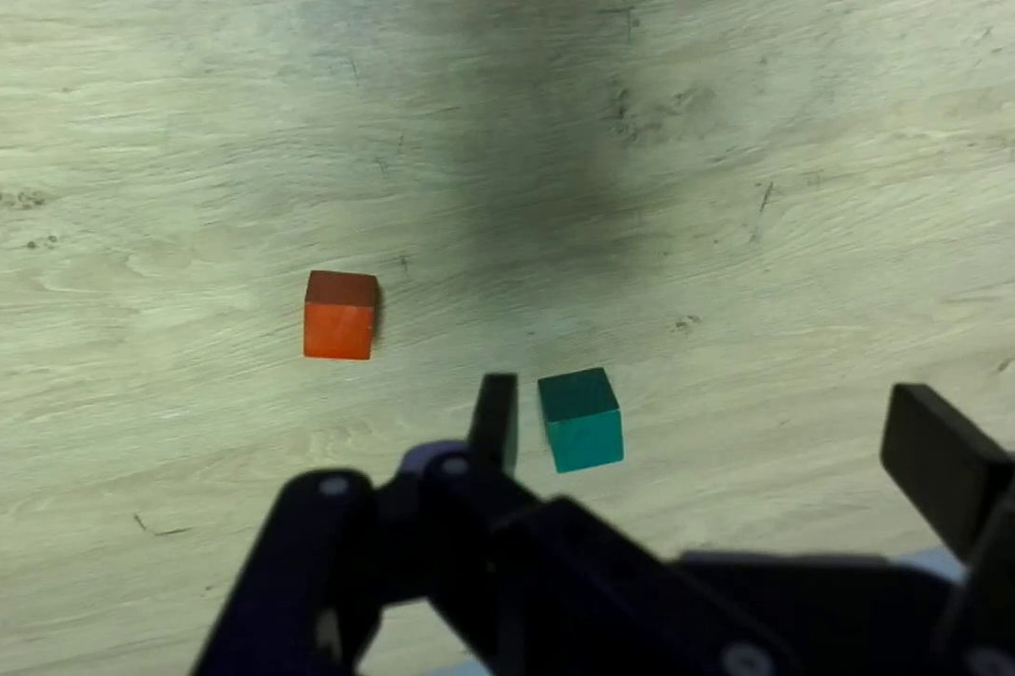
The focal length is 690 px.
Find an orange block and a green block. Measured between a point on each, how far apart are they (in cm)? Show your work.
Orange block: at (342, 292), depth ≈ 41.4 cm
Green block: at (580, 409), depth ≈ 47.0 cm
Offset in the image plane ≈ 16.3 cm
Depth offset = 47.0 - 41.4 = 5.6 cm
Distance = sqrt(offset in the image plane^2 + depth offset^2) = sqrt(16.3^2 + 5.6^2) = 17.2 cm
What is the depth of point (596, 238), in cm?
44.4
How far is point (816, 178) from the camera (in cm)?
45.4
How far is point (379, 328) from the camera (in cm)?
44.5
